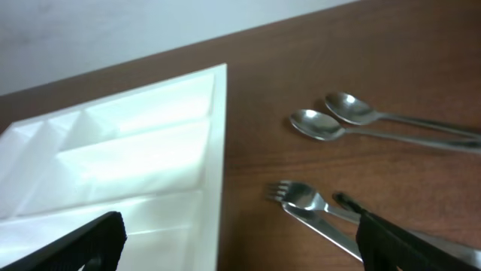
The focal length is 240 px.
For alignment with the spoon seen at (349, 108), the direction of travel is right.
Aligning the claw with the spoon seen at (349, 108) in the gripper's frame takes 13.8 centimetres to the right and 2.5 centimetres down.
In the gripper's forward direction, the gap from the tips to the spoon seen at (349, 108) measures 21.9 centimetres.
